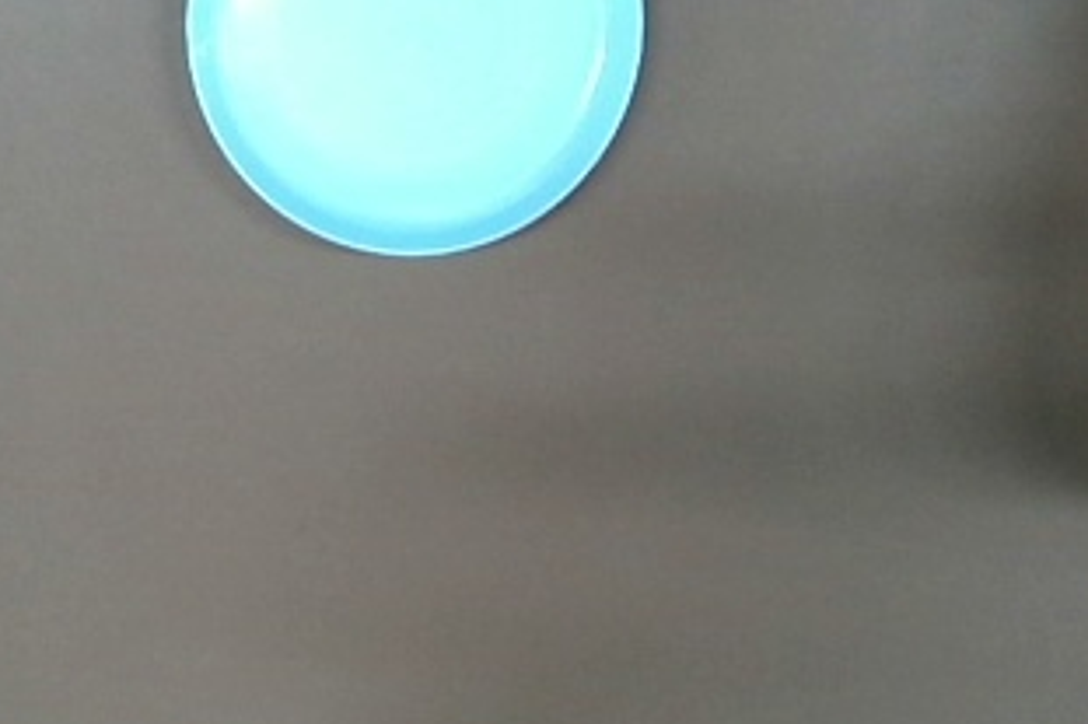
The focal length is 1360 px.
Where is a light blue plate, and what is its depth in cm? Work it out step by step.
Pixel: (414, 5)
Endpoints: (190, 22), (641, 22)
Size in pixels = 641 - 190 = 451 px
Actual size: about 18.4 cm
Depth = focal length * actual size / size in pixels = 1360 * 18.4 / 451 = 55.5 cm
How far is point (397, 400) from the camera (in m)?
0.60
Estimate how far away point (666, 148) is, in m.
0.58
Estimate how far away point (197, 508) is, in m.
0.61
